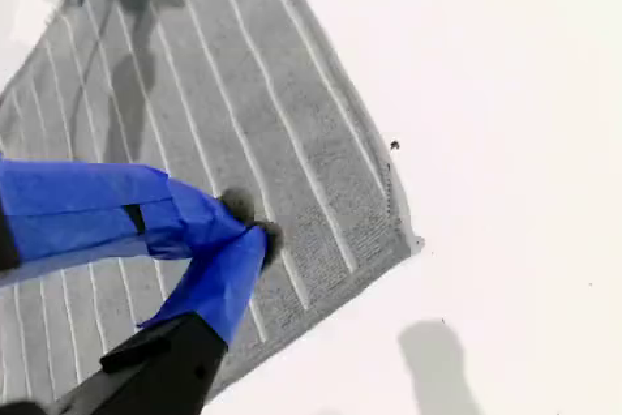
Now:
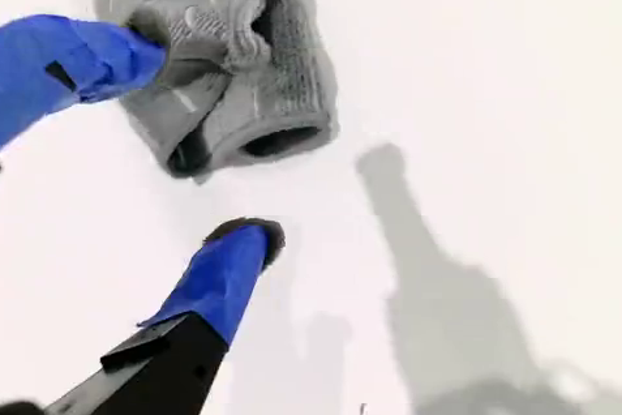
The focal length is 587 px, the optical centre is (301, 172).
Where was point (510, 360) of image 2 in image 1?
out of view
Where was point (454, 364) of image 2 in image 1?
out of view
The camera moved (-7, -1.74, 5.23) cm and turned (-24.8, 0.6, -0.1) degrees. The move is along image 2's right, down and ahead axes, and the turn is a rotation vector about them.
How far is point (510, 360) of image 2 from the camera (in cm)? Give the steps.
Match in image 1: out of view, so can't triangulate
Estimated depth ≈ 18.2 cm
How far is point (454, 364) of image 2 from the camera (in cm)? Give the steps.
Match in image 1: out of view, so can't triangulate
Estimated depth ≈ 19.4 cm
